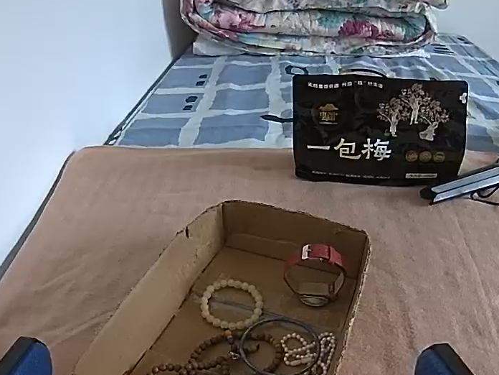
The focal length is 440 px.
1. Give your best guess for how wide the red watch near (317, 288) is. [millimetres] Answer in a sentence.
For the red watch near (317, 288), the width is 58 mm.
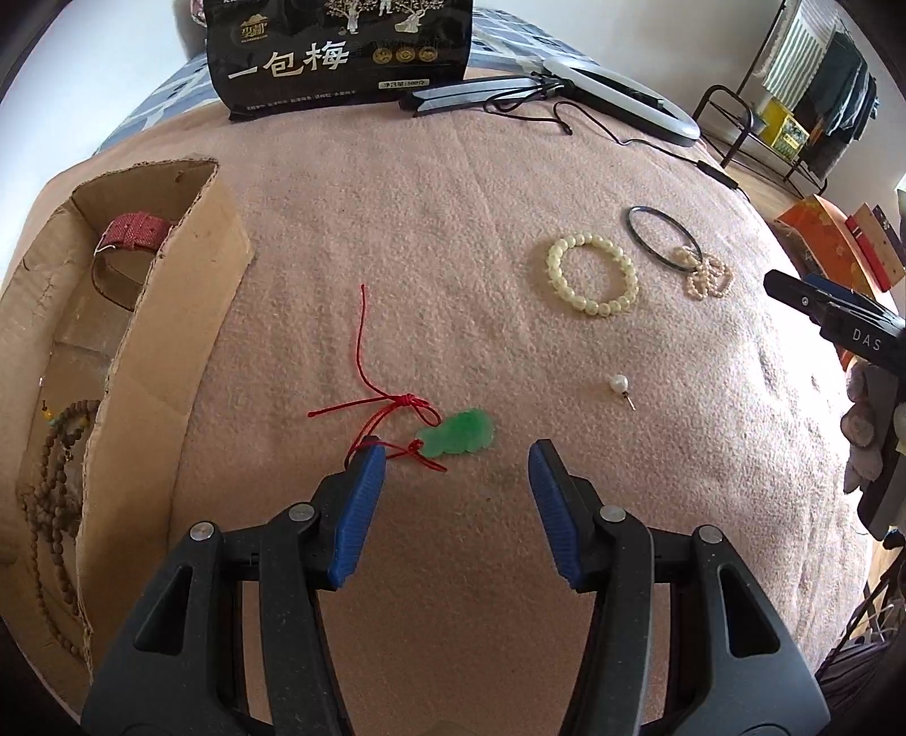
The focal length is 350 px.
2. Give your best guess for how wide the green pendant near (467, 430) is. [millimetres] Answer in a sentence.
For the green pendant near (467, 430), the width is 15 mm.
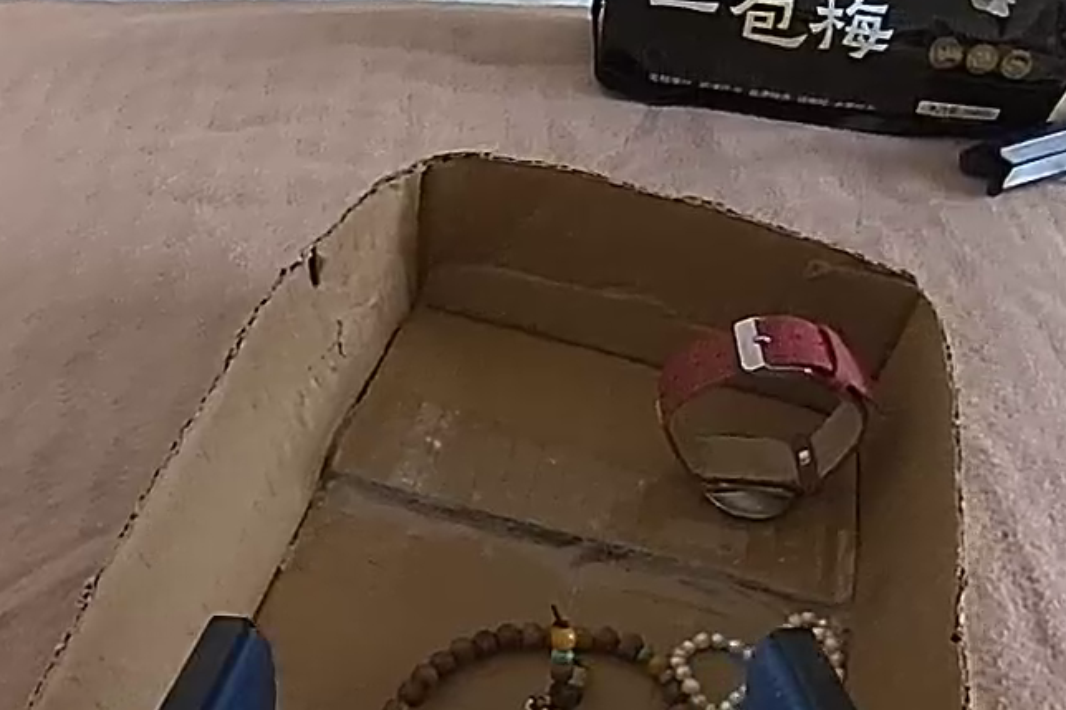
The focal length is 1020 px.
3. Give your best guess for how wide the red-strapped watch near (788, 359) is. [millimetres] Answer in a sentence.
For the red-strapped watch near (788, 359), the width is 56 mm.
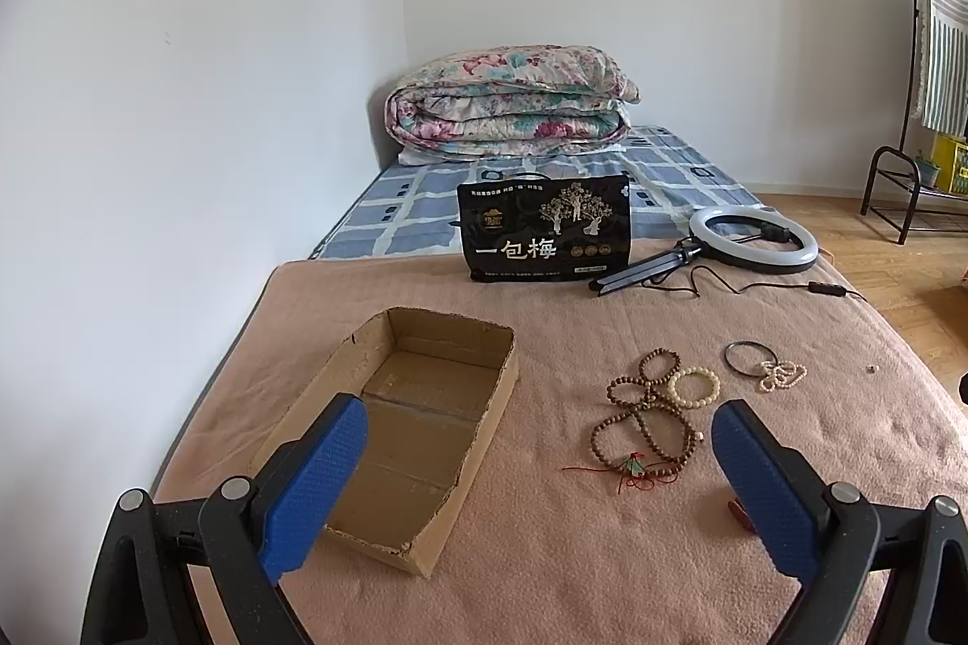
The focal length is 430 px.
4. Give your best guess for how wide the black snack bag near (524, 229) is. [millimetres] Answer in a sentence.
For the black snack bag near (524, 229), the width is 147 mm.
